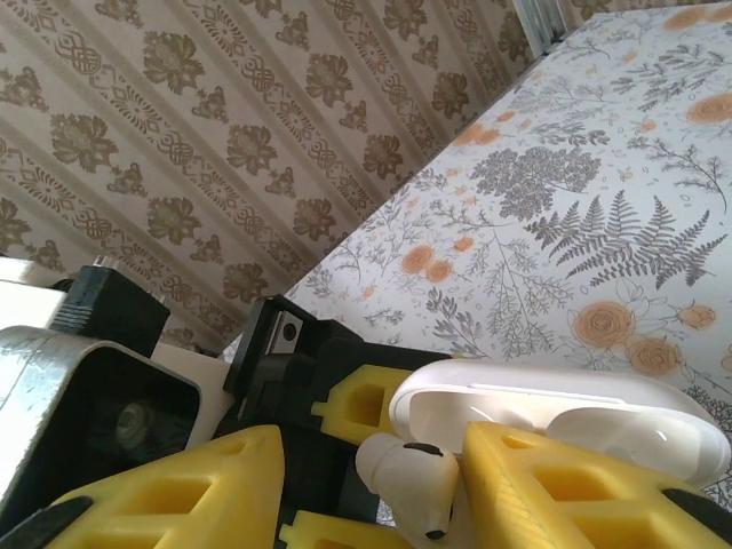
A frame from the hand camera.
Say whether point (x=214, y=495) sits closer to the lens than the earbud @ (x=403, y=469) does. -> Yes.
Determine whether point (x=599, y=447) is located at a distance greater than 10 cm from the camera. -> No.
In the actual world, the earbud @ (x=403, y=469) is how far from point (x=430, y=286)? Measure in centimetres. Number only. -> 37.8
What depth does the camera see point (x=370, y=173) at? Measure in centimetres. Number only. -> 68.4
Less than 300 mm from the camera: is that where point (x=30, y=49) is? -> No.
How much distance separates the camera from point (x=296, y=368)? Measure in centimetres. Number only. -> 12.3
